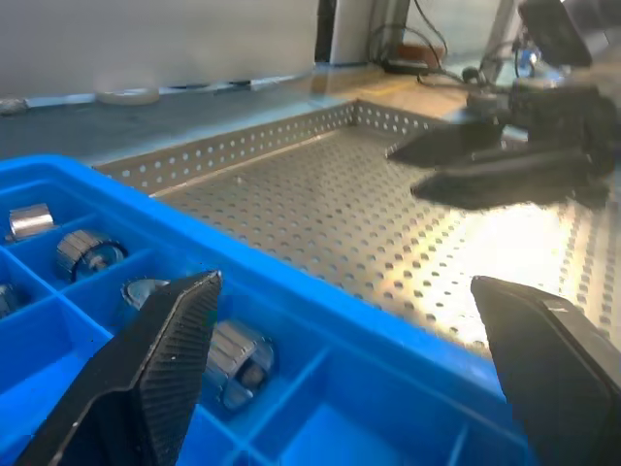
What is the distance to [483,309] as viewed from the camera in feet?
0.323

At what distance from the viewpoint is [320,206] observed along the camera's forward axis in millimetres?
340

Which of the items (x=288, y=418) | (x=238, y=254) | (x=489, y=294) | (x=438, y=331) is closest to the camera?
(x=489, y=294)

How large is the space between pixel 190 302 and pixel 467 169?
147 mm

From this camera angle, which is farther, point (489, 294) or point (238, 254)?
point (238, 254)

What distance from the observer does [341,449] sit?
150 millimetres

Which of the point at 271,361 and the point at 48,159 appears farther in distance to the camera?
the point at 48,159

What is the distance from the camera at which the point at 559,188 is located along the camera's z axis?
18.1 centimetres

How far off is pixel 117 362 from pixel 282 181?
324mm

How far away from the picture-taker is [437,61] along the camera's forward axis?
1035mm

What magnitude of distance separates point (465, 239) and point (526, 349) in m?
0.245

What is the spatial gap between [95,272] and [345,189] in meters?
0.233

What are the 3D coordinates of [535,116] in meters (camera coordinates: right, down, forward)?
(0.117, -0.064, 0.197)

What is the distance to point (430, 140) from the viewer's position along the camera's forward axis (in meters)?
0.246

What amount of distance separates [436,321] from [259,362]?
0.112 meters

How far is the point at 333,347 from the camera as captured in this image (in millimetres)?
155

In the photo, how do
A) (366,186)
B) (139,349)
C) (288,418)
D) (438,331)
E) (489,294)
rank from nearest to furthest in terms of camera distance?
(139,349)
(489,294)
(288,418)
(438,331)
(366,186)

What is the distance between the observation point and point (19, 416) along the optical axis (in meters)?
0.151

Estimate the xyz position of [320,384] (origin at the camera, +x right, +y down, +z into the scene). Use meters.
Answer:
(0.004, 0.061, 0.160)

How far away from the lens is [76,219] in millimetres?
218

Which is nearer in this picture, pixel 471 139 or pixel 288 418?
pixel 288 418

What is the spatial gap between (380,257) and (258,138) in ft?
0.739

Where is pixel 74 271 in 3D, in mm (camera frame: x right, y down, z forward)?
(-126, 18, 202)
